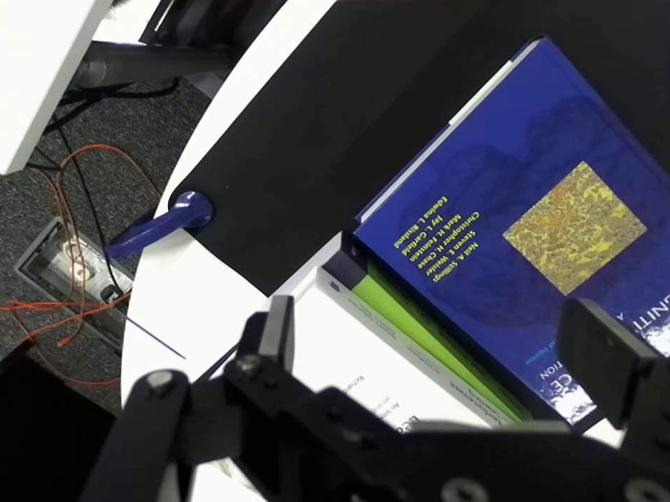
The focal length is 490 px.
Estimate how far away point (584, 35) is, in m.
0.342
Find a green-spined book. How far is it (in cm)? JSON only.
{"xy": [425, 343], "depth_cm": 38.8}
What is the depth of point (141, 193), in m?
1.159
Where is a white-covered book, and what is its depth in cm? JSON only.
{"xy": [337, 347], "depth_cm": 34.8}
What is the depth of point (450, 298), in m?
0.381
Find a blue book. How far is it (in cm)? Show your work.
Location: (500, 178)
Edge pixels: (473, 342), (654, 160)
Apparent size = √((654 − 473)² + (342 − 160)²) = 257 px
Physical size ≈ 18.4 cm
Distance from the camera = focal length × physical size / apparent size = 490 × 18.4 / 257 = 35.1 cm
